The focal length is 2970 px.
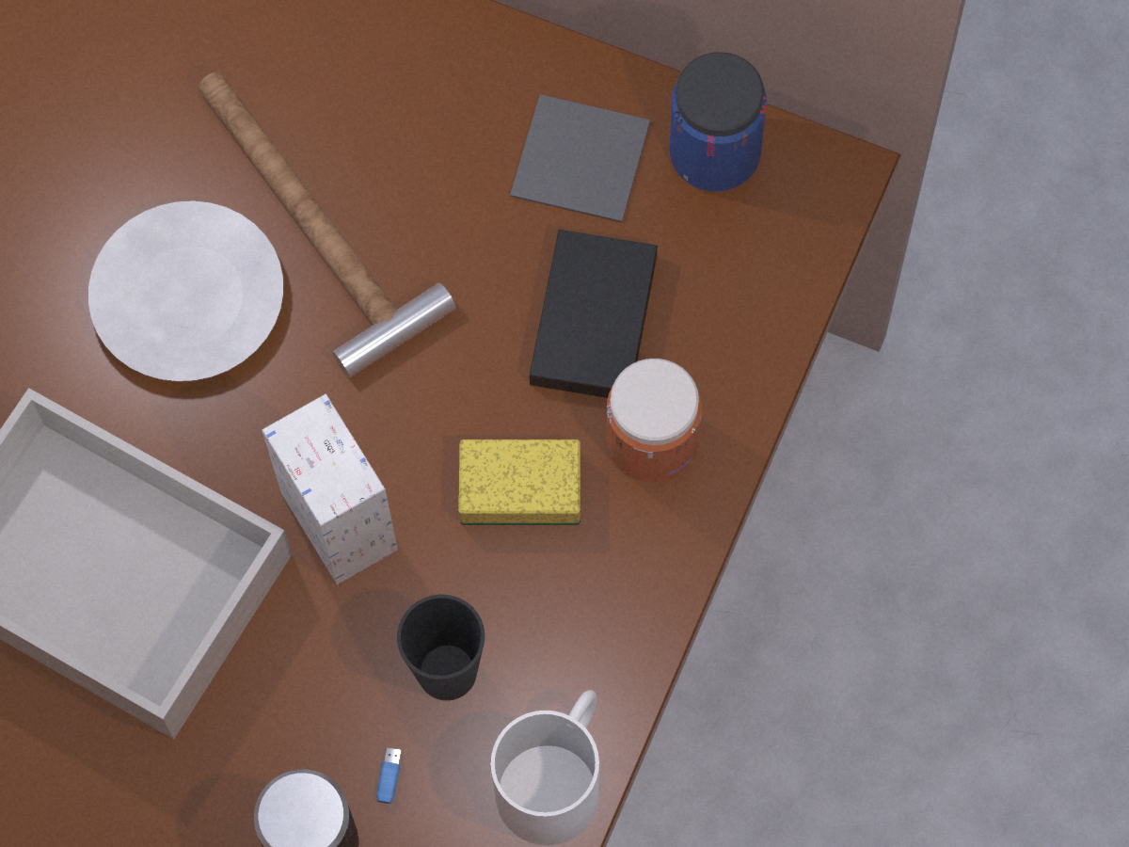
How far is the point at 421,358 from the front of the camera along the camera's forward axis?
8.354ft

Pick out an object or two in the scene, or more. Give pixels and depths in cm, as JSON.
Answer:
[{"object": "plate", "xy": [185, 291], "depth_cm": 256.6}, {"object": "sponge", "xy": [519, 482], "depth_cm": 247.0}]

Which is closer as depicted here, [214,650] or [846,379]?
[214,650]

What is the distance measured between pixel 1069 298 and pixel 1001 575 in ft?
1.074

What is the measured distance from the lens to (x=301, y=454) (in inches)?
92.55

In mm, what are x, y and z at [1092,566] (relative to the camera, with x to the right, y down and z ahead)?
(556, 150, 3121)

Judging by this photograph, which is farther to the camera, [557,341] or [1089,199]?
[1089,199]

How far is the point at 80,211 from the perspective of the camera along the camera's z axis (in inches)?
102.31

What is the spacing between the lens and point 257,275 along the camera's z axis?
2563 millimetres

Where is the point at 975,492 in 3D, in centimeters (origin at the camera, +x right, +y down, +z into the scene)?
(43.6, 7.3, 315.2)

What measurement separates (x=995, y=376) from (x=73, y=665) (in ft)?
3.959

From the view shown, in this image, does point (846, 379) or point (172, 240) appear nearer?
point (172, 240)

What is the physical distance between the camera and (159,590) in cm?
247.3

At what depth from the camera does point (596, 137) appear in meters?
2.613

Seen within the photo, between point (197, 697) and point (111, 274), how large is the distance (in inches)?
15.25

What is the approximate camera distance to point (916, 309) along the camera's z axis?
3226 millimetres

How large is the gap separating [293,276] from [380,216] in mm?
93

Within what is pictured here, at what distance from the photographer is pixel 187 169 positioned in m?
2.611
